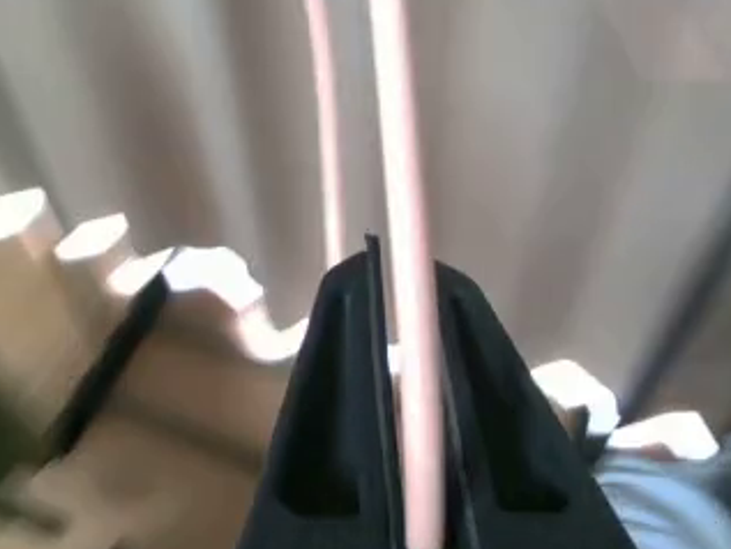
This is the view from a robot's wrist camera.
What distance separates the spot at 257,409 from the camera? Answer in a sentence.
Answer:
I'd estimate 113.5 cm.
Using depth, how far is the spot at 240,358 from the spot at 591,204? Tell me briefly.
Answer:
58.6 cm or so.
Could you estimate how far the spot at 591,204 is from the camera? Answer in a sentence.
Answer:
It's about 89.8 cm away.
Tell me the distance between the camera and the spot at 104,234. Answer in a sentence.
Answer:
Its depth is about 129.3 cm.
